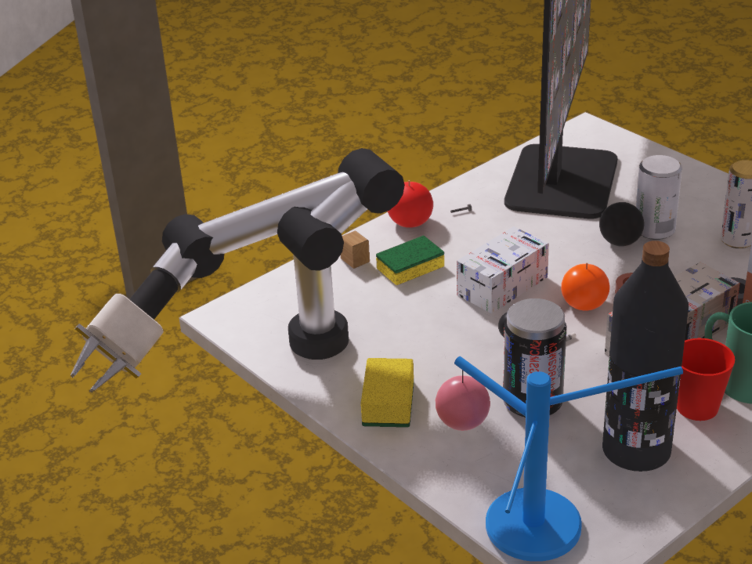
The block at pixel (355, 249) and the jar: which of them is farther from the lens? the block
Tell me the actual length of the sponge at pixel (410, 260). 0.10 m
